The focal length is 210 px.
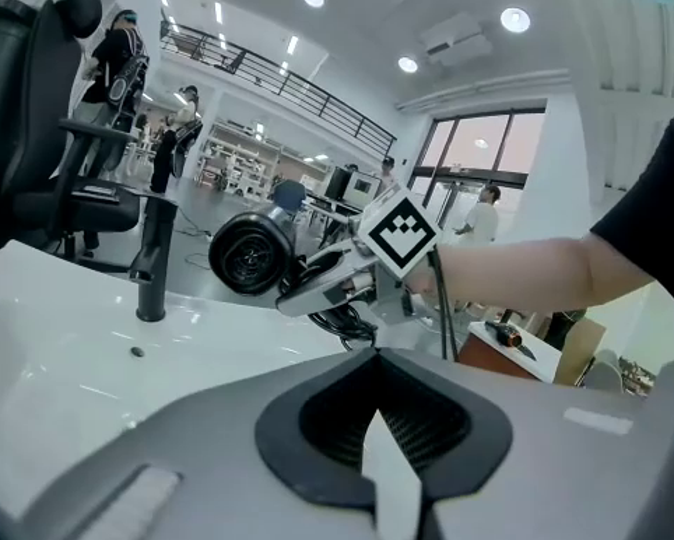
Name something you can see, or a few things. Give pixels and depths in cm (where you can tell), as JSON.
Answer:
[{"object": "black hair dryer", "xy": [252, 252], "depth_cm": 17.1}, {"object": "white sink counter", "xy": [49, 346]}]

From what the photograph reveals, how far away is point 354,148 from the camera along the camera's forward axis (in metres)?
5.081

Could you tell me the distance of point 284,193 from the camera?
99.36 inches

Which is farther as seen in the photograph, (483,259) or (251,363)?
(251,363)

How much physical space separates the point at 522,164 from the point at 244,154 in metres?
5.945

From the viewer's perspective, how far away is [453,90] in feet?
10.944

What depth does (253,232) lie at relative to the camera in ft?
0.535

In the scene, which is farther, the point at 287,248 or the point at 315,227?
the point at 315,227

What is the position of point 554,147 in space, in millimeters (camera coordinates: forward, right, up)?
(1970, 3488, 1954)

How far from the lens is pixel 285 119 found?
14.031 feet

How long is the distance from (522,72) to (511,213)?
294.0 centimetres

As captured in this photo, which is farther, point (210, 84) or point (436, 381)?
point (210, 84)

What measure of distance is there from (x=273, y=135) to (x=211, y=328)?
5425mm

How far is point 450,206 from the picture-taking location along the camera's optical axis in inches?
160.69

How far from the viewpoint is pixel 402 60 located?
3.355 meters

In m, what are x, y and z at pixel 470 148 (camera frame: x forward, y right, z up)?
(3.737, 3.003, 2.771)

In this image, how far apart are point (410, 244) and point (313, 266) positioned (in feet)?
0.391

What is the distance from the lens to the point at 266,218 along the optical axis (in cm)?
16.2
